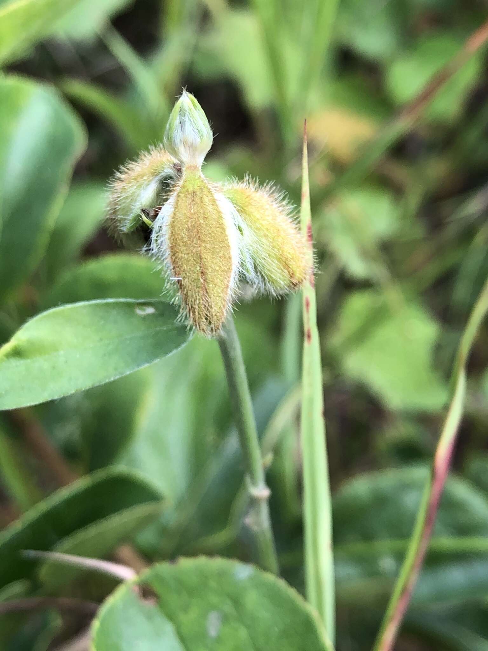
**is the hairy seed pod @ column 199, row 250 further away than 6 centimetres from cam
[a] No
[b] Yes**
b

**What distance separates the point at column 39, row 96 from the camera?
[a] 14.3 centimetres
[b] 1.4 centimetres
[c] 3.0 centimetres
[d] 6.6 centimetres**
a

**What distance is there between the hairy stem @ column 249, row 446 and the grass blade @ column 316, row 447?**
1.3 centimetres

**The grass blade @ column 316, row 447 — depth?
[a] 11.1 centimetres
[b] 16.3 centimetres**
a

**If I'm looking through this camera, how far away is the hairy stem @ column 249, row 446?
[a] 22.3 centimetres
[b] 10.2 centimetres**
b

